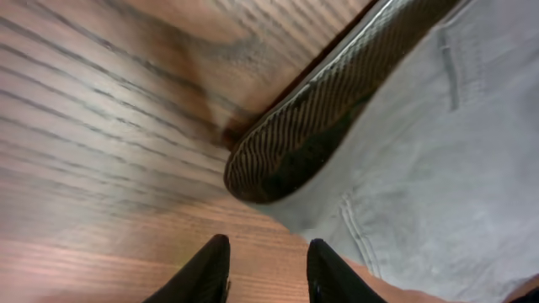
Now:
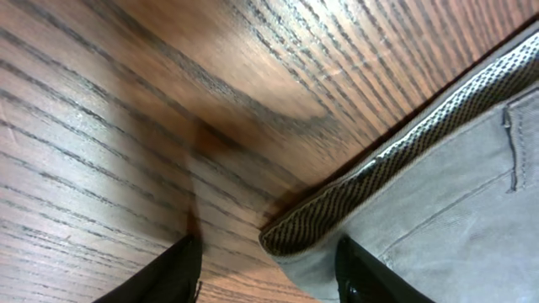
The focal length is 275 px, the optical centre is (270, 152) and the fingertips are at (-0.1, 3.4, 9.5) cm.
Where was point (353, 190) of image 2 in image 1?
[292, 115]
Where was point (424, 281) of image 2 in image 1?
[378, 204]
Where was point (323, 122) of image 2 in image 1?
[249, 45]
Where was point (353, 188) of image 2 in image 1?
[292, 113]
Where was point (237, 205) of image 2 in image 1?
[183, 135]
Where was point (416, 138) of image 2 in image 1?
[348, 59]
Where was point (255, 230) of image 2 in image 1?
[208, 158]
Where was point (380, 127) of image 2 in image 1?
[312, 47]
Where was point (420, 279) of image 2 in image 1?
[375, 202]
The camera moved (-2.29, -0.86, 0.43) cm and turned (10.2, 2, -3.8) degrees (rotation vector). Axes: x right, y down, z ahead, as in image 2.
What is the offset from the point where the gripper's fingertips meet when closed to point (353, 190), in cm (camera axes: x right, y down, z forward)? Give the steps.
Same point in image 1: (292, 115)
Lens distortion: small
Without the rotation = (292, 115) rotated by (-10.2, -2, 3.8) degrees = (283, 165)
Parallax in x = 283 - 353 = -70 px
Pixels from centre = 283 - 270 = 13 px
Depth = (focal length * move right - pixels from centre * move ahead) / parallax = (275 * (-2.29) - 13 * 0.43) / (-70) = (-629.75 - 5.59) / (-70) = -635.34 / (-70) = 9.1 cm
Right of the camera = (x - centre x) * depth / focal length = (353 - 270) * 9.1 / 275 = 2.7 cm
Down from the camera = (y - centre y) * depth / focal length = (190 - 152) * 9.1 / 275 = 1.3 cm
Offset = (right, down, depth) - fingertips = (2.7, 1.3, 9.1) - (-0.1, 3.4, 9.5) = (2.8, -2.1, -0.4) cm
Is that point where the fingertips would close? no
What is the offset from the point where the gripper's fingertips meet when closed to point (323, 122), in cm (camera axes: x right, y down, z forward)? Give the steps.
Same point in image 1: (249, 45)
Lens distortion: small
Without the rotation = (249, 45) rotated by (-10.2, -2, 3.8) degrees = (246, 97)
Parallax in x = 246 - 323 = -77 px
Pixels from centre = 246 - 270 = -24 px
Depth = (focal length * move right - pixels from centre * move ahead) / parallax = (275 * (-2.29) - (-24) * 0.43) / (-77) = (-629.75 - (-10.32)) / (-77) = -619.43 / (-77) = 8.0 cm
Right of the camera = (x - centre x) * depth / focal length = (323 - 270) * 8.0 / 275 = 1.5 cm
Down from the camera = (y - centre y) * depth / focal length = (122 - 152) * 8.0 / 275 = -0.9 cm
Offset = (right, down, depth) - fingertips = (1.5, -0.9, 8.0) - (-0.1, 3.4, 9.5) = (1.6, -4.3, -1.5) cm
Is that point where the fingertips would close? no
